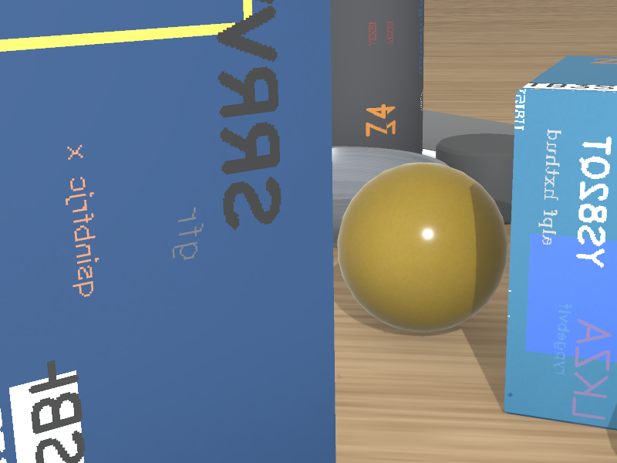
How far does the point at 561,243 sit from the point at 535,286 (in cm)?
1.1

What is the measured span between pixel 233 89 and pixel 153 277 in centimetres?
3.1

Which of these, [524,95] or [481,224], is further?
[481,224]

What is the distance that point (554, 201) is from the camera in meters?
0.202

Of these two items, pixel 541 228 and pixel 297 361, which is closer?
pixel 297 361

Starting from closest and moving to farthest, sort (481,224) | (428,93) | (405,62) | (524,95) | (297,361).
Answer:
(297,361)
(524,95)
(481,224)
(405,62)
(428,93)

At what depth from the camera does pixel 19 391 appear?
149 millimetres

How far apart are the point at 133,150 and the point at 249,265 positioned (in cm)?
2.8

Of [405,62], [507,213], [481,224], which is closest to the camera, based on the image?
[481,224]

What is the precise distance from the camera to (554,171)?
0.201 meters

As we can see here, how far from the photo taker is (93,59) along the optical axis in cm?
14.4

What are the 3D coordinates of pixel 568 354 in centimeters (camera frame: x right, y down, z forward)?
(5.2, 2.5, 21.0)

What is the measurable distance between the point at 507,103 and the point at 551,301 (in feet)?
1.377

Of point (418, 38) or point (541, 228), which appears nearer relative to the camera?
point (541, 228)

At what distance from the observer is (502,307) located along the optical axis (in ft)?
0.921

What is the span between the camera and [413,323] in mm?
252

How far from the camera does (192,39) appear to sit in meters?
0.152

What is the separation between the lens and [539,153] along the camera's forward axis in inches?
7.92

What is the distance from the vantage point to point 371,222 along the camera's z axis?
24.7 centimetres

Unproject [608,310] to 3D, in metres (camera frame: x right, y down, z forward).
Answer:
(0.059, 0.016, 0.204)

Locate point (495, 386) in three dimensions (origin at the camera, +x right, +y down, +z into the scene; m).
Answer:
(0.042, 0.035, 0.232)

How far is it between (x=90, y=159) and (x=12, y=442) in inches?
1.67
